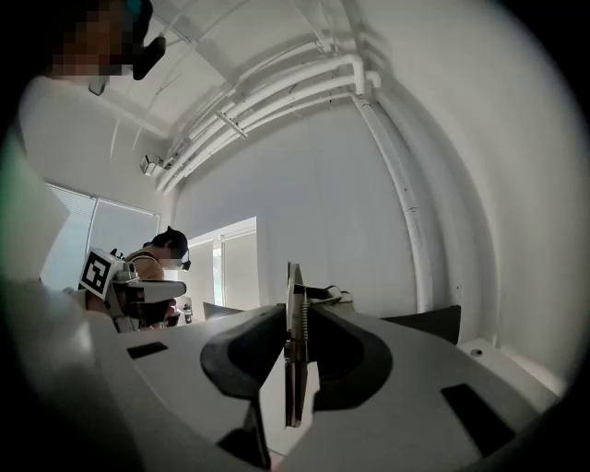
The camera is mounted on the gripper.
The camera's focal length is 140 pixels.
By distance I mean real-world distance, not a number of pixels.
**Question:** What's the spatial distance between the spot at pixel (x=297, y=181) and the spot at pixel (x=375, y=246)? Round it. Reply in plain English.
**Answer:** Straight-line distance, the spot at pixel (x=297, y=181) to the spot at pixel (x=375, y=246): 31 inches.

**Question:** Between the spot at pixel (x=375, y=139) and the spot at pixel (x=333, y=106), how far is it? Round it. Use a full sentence.
**Answer:** The vector from the spot at pixel (x=333, y=106) to the spot at pixel (x=375, y=139) has a length of 28 inches.

**Question:** delta depth the spot at pixel (x=189, y=185) vs the spot at pixel (x=349, y=234)? Round it. Use a full sentence.
**Answer:** Along the optical axis, the spot at pixel (x=189, y=185) lies beyond the spot at pixel (x=349, y=234) by 57 inches.

**Question:** If I'm looking through this camera, how far away is the spot at pixel (x=375, y=139)? Round it. Use a full sentence.
**Answer:** The distance from the camera to the spot at pixel (x=375, y=139) comes out to 32 inches.

**Question:** When you look at this picture and think about how far things are from the camera, which would you say is nearer, the spot at pixel (x=203, y=253) or the spot at pixel (x=375, y=246)? Use a full sentence.
**Answer:** Between the spot at pixel (x=203, y=253) and the spot at pixel (x=375, y=246), the lens is nearest to the spot at pixel (x=375, y=246).

